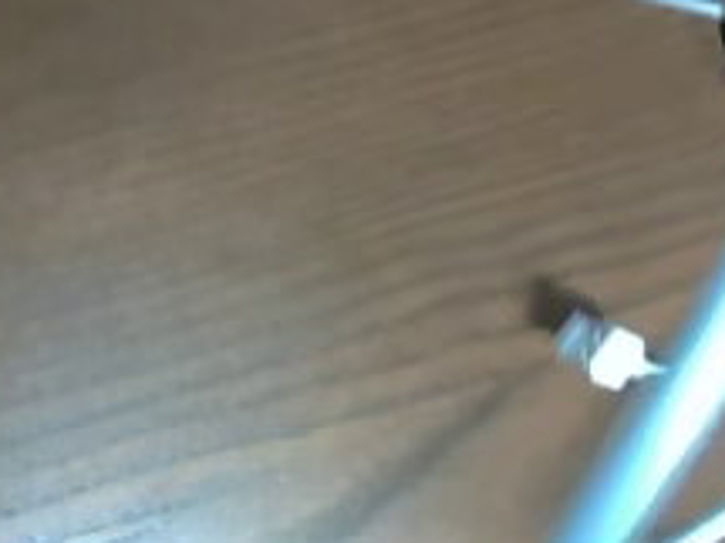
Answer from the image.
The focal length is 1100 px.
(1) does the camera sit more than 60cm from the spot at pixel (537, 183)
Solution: no
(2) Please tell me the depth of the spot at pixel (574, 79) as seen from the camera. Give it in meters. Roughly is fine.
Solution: 0.31
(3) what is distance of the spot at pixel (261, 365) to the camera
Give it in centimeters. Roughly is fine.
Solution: 28
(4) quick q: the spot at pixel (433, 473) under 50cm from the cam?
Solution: yes
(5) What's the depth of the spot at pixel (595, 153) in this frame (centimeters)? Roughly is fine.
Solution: 31
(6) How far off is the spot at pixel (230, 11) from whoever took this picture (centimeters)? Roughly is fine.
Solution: 27
